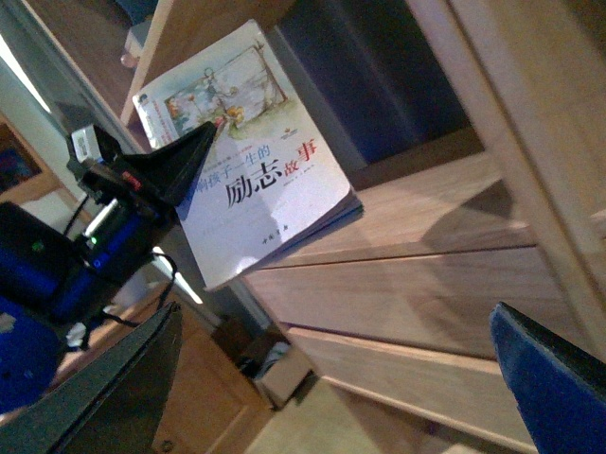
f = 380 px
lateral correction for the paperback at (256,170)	left
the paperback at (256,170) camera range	29.1cm
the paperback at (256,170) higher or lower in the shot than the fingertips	higher
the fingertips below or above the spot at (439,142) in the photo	below
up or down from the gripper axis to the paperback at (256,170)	down
